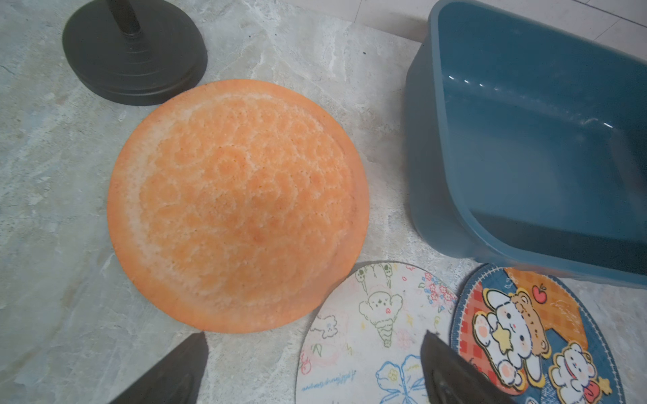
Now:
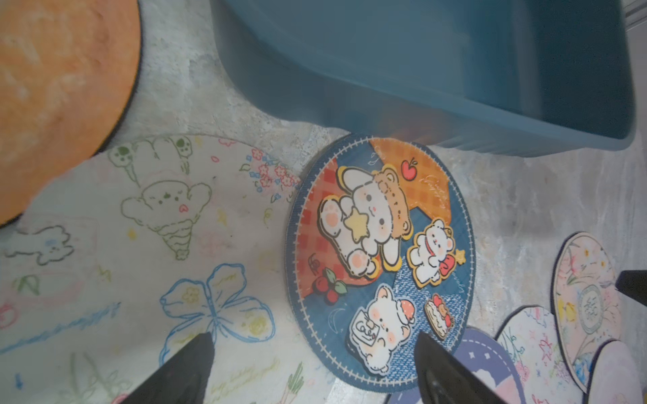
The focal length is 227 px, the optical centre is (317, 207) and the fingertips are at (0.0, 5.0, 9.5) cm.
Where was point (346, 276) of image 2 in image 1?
[498, 383]
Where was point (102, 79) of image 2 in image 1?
[353, 231]
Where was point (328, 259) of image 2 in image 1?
[483, 365]
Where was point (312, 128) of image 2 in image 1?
[461, 258]
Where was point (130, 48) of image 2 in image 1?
[365, 213]
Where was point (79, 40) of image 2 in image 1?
[345, 211]
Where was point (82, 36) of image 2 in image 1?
[346, 209]
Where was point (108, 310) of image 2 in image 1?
[349, 374]
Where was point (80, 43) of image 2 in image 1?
[345, 213]
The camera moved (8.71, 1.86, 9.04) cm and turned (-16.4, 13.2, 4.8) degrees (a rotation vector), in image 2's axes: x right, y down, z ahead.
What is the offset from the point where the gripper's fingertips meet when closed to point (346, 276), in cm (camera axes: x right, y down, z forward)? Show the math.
In image 1: (498, 383)
Lens distortion: small
With the camera's turn undone = (498, 383) rotated by (16.4, -13.2, -4.8) degrees = (415, 272)
Shift in x = 415 - 346 = 69 px
Pixels from centre = 415 - 317 = 98 px
Depth = (focal length * move right - pixels from centre * move ahead) / shift = (227 * 8.71 - 98 * 9.04) / 69 = (1977.17 - 885.92) / 69 = 1091.25 / 69 = 15.8 cm
Right of the camera: about 2.0 cm
Down from the camera: about 4.5 cm
From the fingertips = (right, down, depth) - fingertips = (2.0, 4.5, 15.8) - (0.0, 5.0, 9.5) = (2.0, -0.5, 6.3) cm
Between the fingers? no
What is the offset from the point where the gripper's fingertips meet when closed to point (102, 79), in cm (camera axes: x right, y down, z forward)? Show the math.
In image 1: (353, 231)
Lens distortion: small
With the camera's turn undone = (353, 231) rotated by (16.4, -13.2, -4.8) degrees = (299, 164)
Shift in x = 299 - 102 = 197 px
Pixels from centre = 299 - 317 = -18 px
Depth = (focal length * move right - pixels from centre * move ahead) / shift = (227 * 8.71 - (-18) * 9.04) / 197 = (1977.17 - (-162.72)) / 197 = 2139.89 / 197 = 10.9 cm
Right of the camera: about -10.3 cm
Down from the camera: about -5.8 cm
From the fingertips = (right, down, depth) - fingertips = (-10.3, -5.8, 10.9) - (0.0, 5.0, 9.5) = (-10.3, -10.8, 1.4) cm
Between the fingers? no
